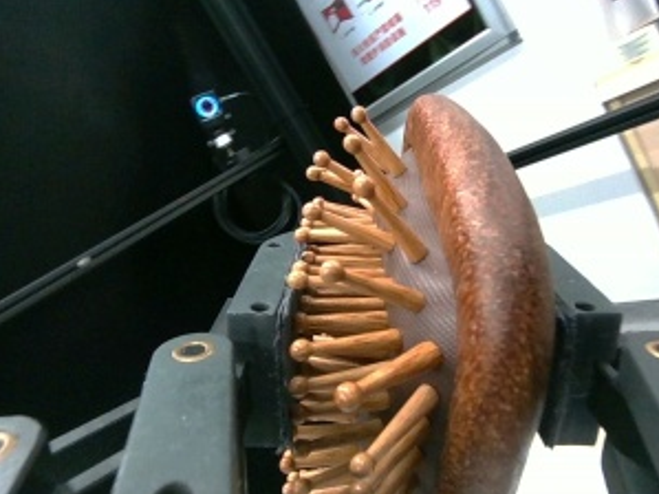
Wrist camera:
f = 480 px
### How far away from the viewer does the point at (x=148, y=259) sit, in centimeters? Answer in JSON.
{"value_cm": 127.1}

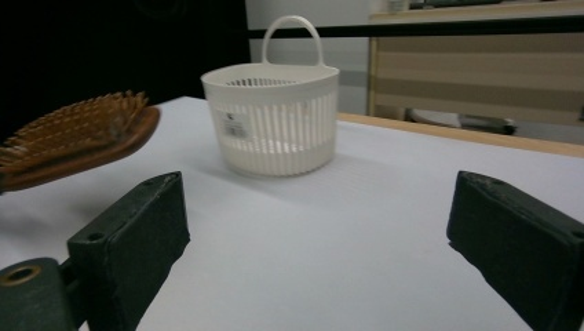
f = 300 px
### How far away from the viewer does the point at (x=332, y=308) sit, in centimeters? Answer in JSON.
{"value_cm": 17.8}

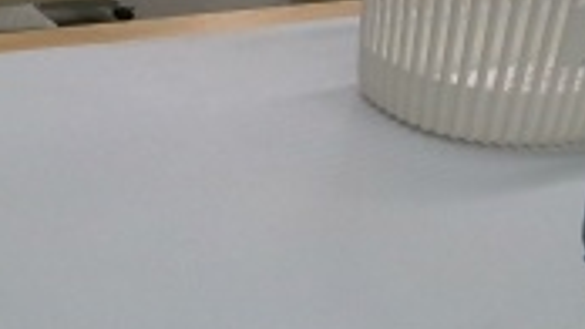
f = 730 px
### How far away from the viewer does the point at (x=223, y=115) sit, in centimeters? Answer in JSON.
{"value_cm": 37.5}

